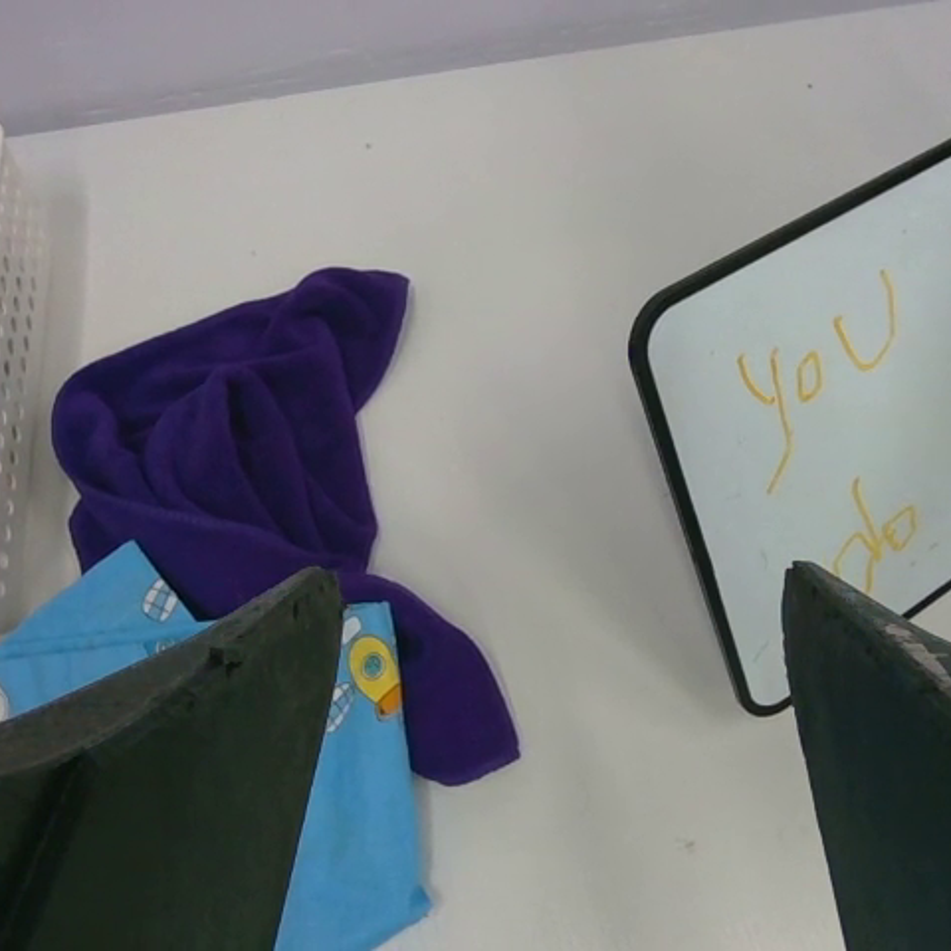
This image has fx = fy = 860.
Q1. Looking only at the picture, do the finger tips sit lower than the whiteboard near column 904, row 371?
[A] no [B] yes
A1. B

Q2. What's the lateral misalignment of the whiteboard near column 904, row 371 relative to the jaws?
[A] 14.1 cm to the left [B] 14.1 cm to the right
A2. B

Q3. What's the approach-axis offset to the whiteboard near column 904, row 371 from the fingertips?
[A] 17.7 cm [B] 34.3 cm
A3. A

